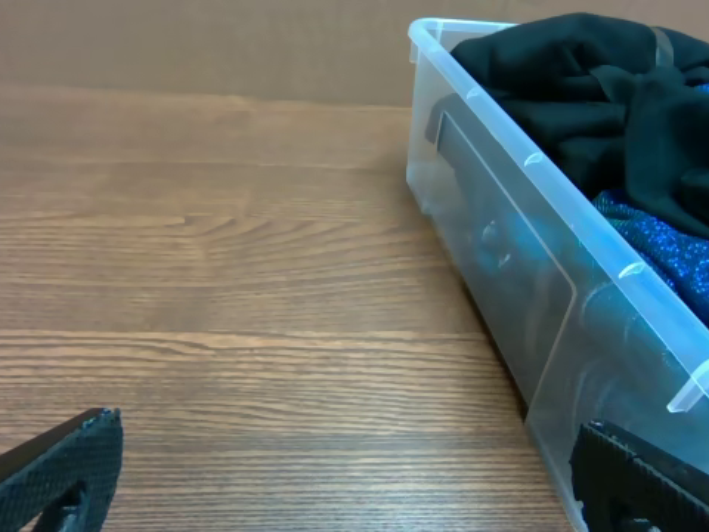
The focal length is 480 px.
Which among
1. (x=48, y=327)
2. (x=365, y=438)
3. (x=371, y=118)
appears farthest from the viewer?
(x=371, y=118)

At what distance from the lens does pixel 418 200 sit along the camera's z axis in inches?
16.98

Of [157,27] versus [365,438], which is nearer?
[365,438]

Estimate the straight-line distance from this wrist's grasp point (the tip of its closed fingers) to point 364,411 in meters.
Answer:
0.180

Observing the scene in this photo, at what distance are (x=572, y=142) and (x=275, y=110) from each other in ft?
1.193

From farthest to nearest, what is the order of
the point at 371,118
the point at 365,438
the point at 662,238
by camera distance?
the point at 371,118
the point at 365,438
the point at 662,238

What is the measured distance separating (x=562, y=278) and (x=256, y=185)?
28.9cm

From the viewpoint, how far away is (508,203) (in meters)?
0.264

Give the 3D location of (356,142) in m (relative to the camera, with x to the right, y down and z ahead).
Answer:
(0.002, -0.131, 0.512)

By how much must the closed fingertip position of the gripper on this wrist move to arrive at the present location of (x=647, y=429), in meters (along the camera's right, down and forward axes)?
(0.110, 0.026, 0.081)

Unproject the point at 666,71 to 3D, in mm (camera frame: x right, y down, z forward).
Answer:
(158, -98, 241)

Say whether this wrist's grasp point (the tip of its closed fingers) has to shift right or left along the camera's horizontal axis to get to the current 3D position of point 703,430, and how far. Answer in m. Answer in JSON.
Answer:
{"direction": "right", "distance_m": 0.112}

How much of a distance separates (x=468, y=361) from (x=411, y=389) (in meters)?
0.045

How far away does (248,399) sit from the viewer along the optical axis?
0.875ft

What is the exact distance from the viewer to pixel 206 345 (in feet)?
0.957

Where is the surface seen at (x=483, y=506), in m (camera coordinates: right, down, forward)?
(0.064, 0.118, 0.235)

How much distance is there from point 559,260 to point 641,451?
15.6cm

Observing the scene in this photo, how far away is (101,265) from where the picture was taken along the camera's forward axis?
13.19 inches

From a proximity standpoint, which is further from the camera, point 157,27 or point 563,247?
point 157,27

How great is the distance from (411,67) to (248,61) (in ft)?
0.629

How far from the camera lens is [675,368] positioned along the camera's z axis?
6.18 inches

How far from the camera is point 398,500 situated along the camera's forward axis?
234 mm

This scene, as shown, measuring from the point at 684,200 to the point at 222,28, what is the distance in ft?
1.616

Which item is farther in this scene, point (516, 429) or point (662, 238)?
point (516, 429)

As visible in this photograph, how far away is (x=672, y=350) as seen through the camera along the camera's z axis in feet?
0.493

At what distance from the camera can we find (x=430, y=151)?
0.385 meters

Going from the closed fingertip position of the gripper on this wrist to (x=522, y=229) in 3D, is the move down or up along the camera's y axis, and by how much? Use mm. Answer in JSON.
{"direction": "up", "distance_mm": 53}
